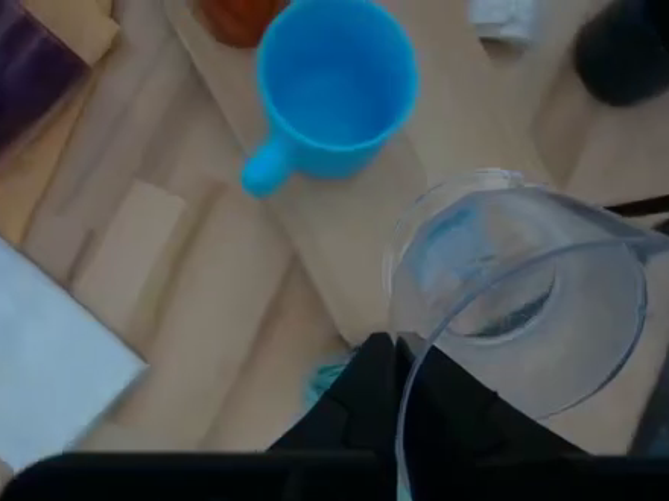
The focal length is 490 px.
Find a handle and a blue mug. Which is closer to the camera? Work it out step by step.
Handle: pixel (268, 169), depth ~ 26.7 cm
Blue mug: pixel (339, 73), depth ~ 32.7 cm
Depths: 26.7 < 32.7
Closer: handle
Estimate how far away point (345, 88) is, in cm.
33.6
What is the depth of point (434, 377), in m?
0.083
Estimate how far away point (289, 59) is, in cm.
30.4
